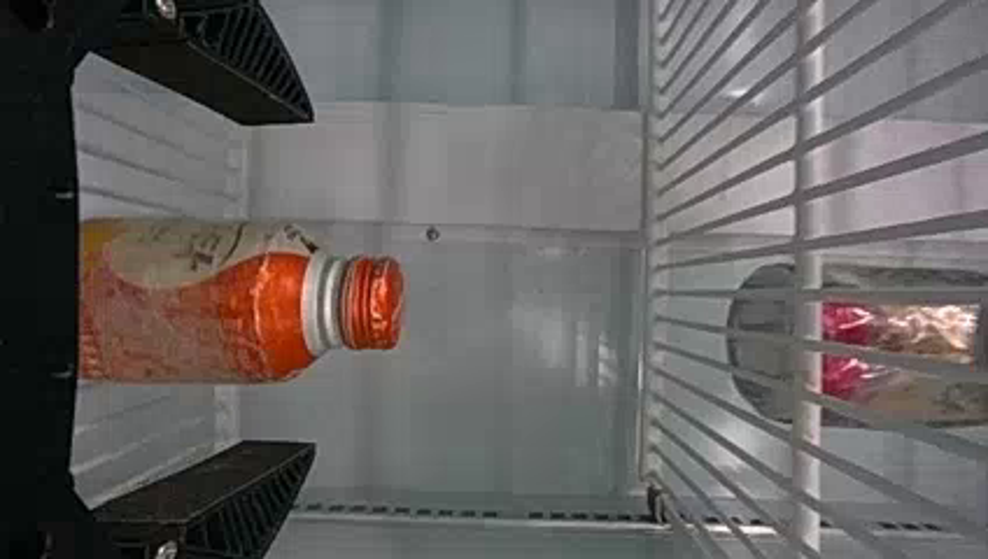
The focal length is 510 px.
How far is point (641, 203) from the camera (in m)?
0.350
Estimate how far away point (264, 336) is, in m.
0.180
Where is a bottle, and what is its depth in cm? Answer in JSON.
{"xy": [220, 301], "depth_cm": 17.6}
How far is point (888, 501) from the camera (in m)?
0.357
